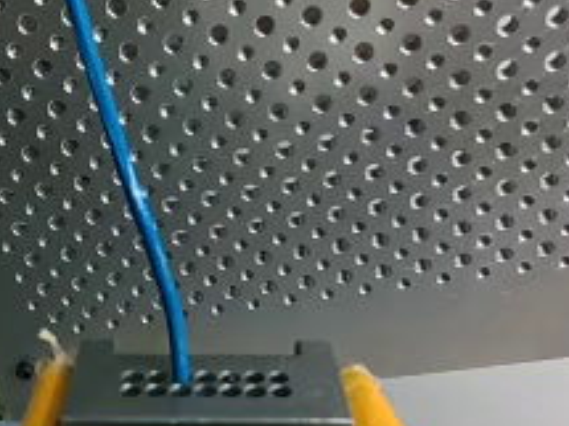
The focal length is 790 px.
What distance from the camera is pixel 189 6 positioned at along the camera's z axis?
0.34 meters

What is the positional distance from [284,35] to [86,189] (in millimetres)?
122

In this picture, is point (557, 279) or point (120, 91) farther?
point (557, 279)

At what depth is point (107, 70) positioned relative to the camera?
356mm

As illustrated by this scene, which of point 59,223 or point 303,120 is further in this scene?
point 59,223

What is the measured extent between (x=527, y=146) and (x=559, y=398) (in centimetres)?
27.4

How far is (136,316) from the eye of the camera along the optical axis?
43.2 cm

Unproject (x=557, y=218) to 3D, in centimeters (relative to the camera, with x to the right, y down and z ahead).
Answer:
(13.3, 0.3, 41.1)

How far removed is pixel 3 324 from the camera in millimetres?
432

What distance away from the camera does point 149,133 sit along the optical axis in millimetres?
379

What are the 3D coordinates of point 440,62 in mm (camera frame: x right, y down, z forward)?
(68, -66, 367)

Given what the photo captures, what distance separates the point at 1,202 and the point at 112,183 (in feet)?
0.19

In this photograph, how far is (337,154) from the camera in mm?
386

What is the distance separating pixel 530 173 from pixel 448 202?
0.04 meters

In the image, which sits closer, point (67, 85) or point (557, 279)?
point (67, 85)

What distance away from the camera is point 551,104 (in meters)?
0.38

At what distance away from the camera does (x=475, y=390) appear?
1.955 feet
